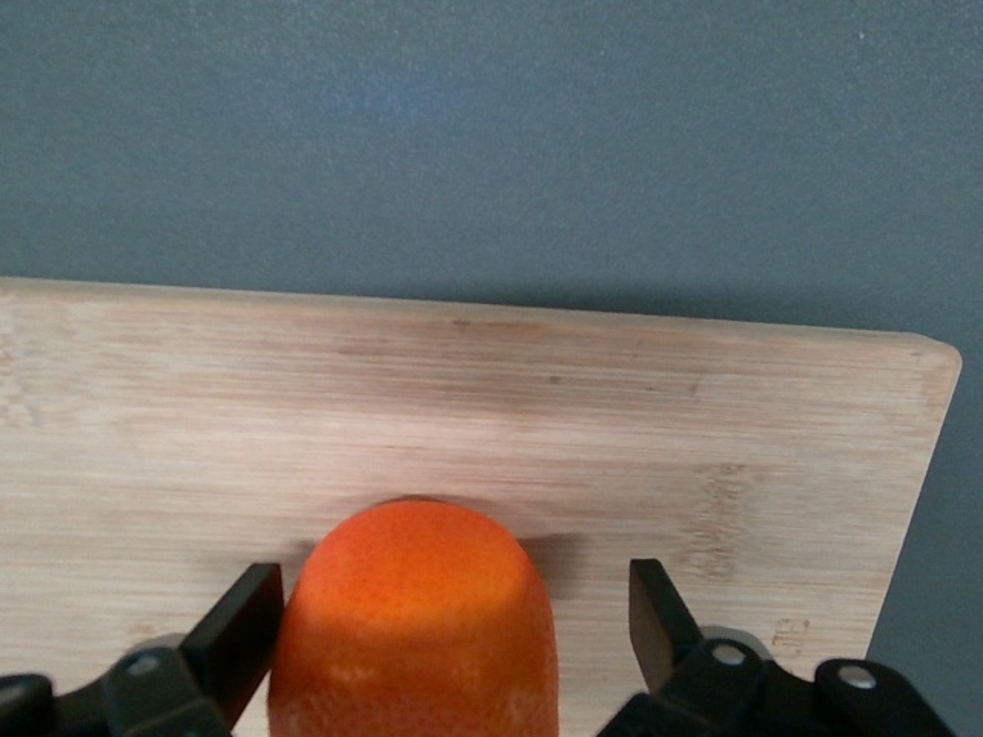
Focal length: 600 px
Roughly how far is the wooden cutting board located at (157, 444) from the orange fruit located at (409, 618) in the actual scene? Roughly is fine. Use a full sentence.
The segment joining the wooden cutting board located at (157, 444) and the orange fruit located at (409, 618) has a length of 8 cm.
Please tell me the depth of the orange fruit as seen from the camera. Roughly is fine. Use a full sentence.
In camera coordinates, the orange fruit has a depth of 12 cm.
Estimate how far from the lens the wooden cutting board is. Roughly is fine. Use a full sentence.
The camera depth at the wooden cutting board is 15 cm.
